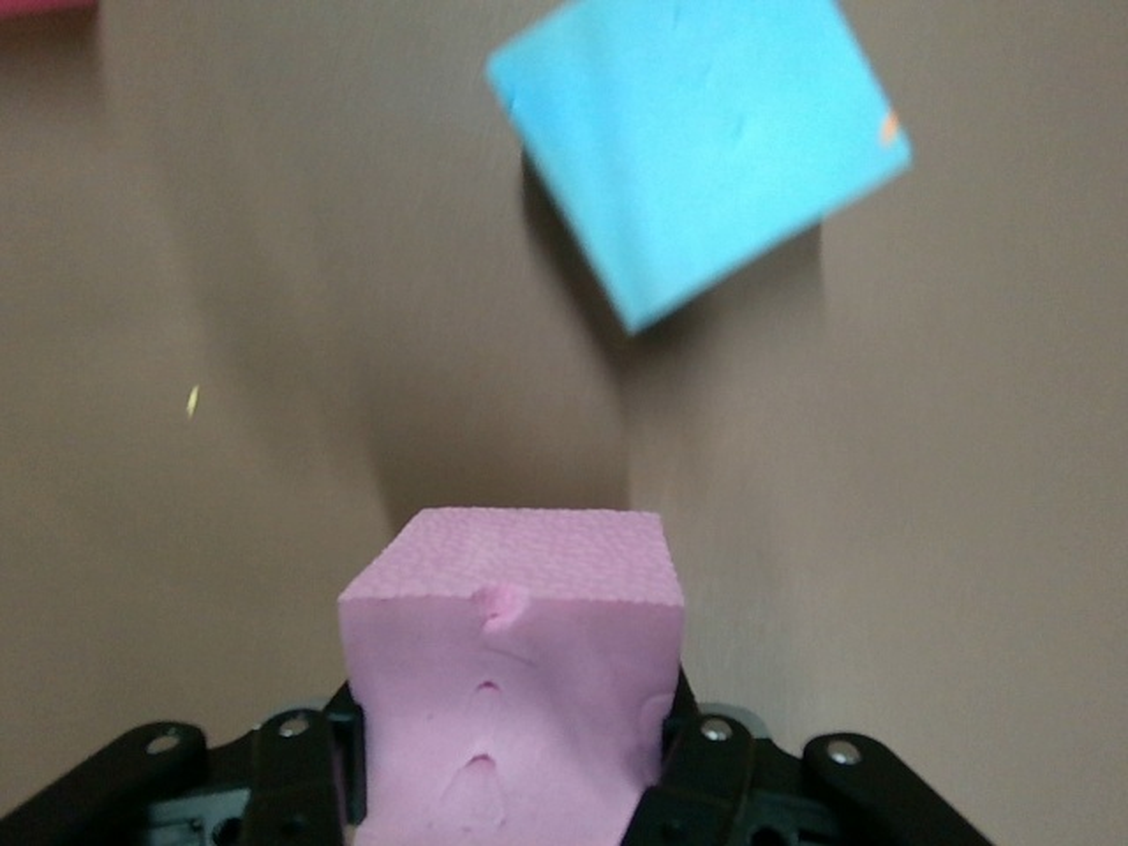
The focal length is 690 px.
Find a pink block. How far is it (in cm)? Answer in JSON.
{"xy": [512, 635], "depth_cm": 11.3}
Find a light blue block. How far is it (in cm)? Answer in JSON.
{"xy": [695, 131], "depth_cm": 12.8}
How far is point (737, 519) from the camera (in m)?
0.198
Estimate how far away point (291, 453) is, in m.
0.203
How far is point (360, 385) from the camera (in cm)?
19.8
